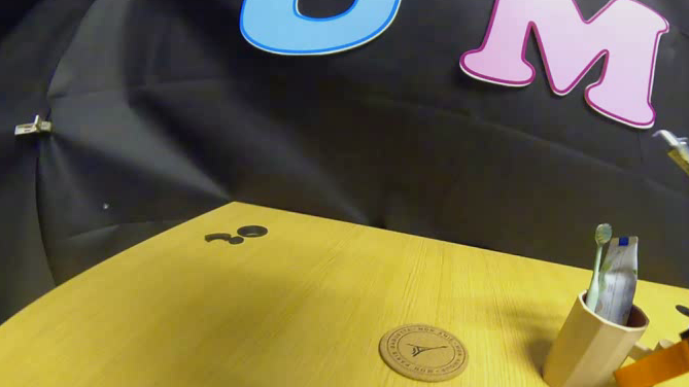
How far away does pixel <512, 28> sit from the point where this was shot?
416 millimetres
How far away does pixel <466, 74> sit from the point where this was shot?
473 millimetres
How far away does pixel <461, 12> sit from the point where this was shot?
433 millimetres
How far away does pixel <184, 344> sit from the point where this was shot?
262 millimetres
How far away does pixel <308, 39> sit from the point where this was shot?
508 millimetres
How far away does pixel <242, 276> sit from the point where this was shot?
411 millimetres
